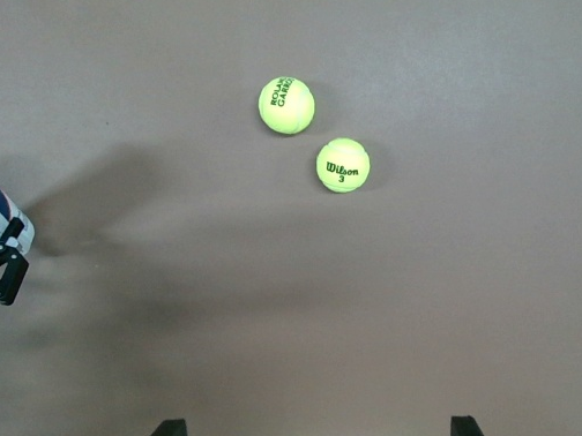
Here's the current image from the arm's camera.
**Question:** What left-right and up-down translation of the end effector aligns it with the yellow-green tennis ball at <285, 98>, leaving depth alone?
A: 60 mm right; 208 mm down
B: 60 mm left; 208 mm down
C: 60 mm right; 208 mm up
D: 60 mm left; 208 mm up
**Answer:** D

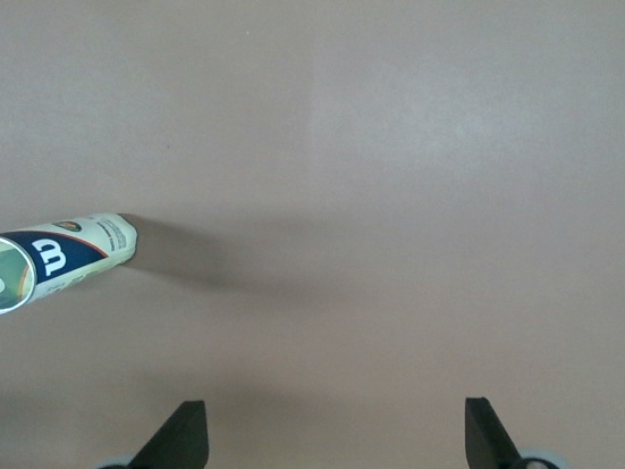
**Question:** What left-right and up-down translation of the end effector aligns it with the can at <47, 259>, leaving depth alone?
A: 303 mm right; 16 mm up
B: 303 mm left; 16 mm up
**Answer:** B

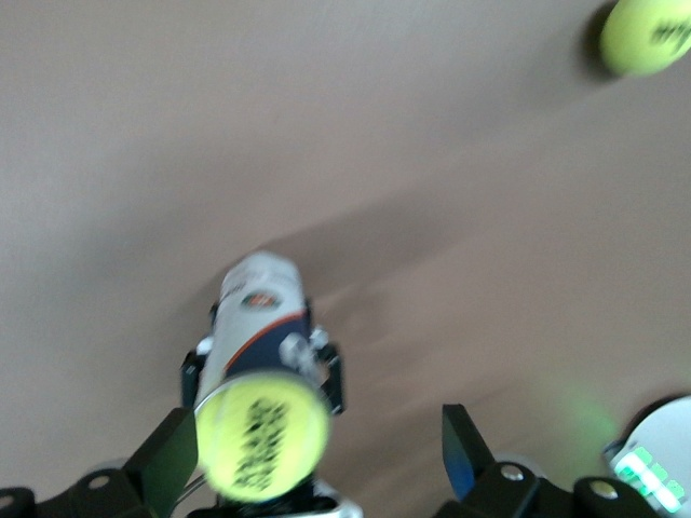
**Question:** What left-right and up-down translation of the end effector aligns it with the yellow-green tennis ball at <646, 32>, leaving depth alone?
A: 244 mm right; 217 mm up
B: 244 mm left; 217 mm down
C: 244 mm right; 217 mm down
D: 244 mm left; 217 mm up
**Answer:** A

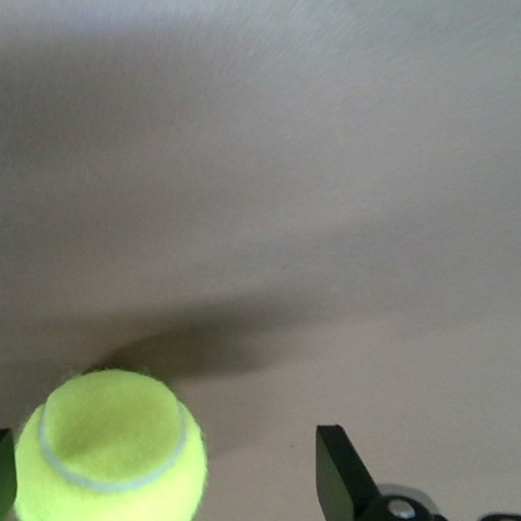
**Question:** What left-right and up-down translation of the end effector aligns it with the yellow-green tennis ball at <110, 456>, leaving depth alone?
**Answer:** 17 mm left; 2 mm down.

